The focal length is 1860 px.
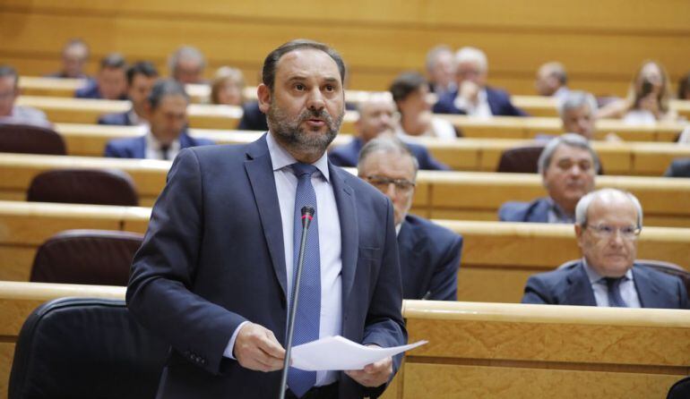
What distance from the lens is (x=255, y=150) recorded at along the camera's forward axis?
10.4 ft

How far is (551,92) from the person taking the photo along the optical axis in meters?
14.3

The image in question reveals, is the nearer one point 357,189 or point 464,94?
point 357,189

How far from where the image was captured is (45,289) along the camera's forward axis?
4.09 metres

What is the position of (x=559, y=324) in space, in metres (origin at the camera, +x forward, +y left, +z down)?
(3.87, -0.45, 0.26)

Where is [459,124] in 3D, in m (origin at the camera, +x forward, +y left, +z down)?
(11.07, -0.68, -0.45)

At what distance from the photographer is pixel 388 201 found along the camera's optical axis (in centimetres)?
339

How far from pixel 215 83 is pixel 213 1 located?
418 cm

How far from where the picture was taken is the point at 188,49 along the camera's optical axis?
13.5 meters

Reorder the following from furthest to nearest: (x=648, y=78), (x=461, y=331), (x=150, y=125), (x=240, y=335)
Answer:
(x=648, y=78)
(x=150, y=125)
(x=461, y=331)
(x=240, y=335)

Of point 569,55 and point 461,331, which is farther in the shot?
point 569,55

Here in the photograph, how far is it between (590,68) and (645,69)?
14.2 ft

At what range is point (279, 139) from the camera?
10.3 ft

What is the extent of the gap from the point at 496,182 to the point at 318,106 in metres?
4.61

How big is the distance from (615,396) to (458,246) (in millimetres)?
1636

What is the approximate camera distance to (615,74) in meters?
15.9

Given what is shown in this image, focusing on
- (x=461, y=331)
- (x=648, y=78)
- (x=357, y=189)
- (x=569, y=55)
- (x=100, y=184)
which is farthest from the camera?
(x=569, y=55)

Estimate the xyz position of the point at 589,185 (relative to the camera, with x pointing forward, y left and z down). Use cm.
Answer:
(698, -92, -5)

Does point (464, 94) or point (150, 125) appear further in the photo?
point (464, 94)

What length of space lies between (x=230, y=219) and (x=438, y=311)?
108 cm

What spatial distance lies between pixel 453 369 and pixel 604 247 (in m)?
1.45

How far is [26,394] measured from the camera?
3.36 m

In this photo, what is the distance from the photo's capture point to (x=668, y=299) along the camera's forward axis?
5152 mm
